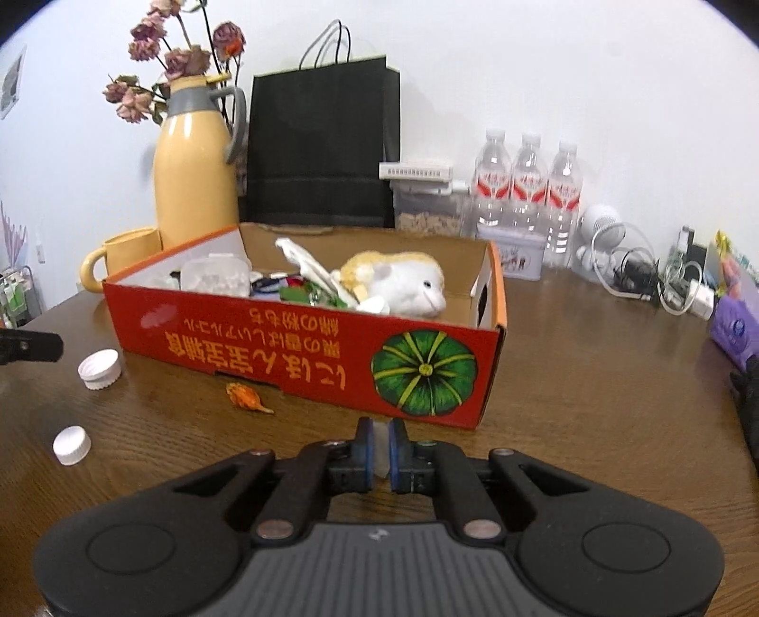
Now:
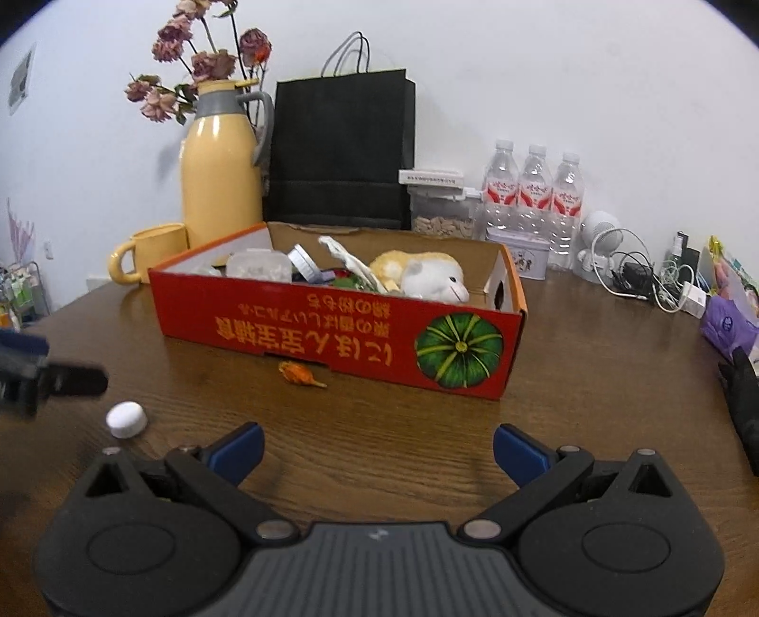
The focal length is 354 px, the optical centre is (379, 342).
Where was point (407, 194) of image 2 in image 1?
[389, 190]
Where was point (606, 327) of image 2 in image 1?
[607, 333]
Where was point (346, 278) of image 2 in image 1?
[297, 287]
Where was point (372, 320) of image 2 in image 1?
[320, 338]
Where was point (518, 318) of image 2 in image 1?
[495, 335]
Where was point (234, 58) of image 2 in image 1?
[208, 53]
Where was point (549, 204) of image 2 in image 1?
[545, 197]
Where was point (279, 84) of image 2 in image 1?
[255, 79]
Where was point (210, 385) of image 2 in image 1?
[157, 407]
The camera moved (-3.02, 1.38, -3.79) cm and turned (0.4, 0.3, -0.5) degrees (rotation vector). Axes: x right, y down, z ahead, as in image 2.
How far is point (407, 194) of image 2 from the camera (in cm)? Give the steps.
In image 1: (389, 190)
Lens distortion: too large to triangulate
Estimated depth ≈ 55.0 cm
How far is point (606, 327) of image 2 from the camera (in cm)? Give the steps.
In image 1: (607, 333)
Lens distortion: too large to triangulate
Estimated depth ≈ 38.1 cm
